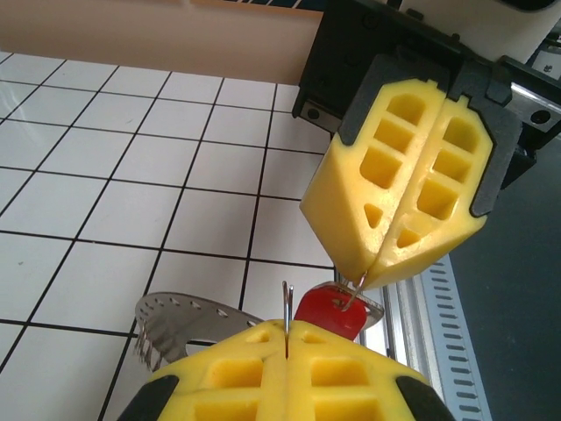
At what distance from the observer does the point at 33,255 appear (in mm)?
376

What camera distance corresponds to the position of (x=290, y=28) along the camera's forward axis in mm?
635

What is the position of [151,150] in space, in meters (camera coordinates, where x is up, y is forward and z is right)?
(0.090, 0.501, -0.185)

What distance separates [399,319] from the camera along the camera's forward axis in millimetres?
361

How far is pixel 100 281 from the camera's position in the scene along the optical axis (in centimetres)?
36.2

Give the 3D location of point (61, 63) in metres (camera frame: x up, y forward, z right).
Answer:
(0.276, 0.636, -0.402)

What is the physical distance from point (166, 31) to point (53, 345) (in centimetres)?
57.7

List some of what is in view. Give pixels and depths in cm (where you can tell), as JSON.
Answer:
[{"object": "grey toothed metal keyring", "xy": [180, 314]}, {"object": "red-headed key", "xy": [329, 313], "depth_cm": 10.6}]

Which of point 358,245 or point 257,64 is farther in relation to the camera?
point 257,64

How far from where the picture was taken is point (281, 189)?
471 millimetres

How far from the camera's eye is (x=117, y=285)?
36.1 cm

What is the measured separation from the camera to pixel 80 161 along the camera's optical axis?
47.5 cm

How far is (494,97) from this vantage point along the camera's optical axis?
11.1cm

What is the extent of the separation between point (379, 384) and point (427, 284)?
1.194 ft

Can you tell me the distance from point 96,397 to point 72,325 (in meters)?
0.076

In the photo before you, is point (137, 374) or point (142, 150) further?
point (142, 150)

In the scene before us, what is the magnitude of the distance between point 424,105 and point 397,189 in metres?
0.031

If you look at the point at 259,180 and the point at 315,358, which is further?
the point at 259,180
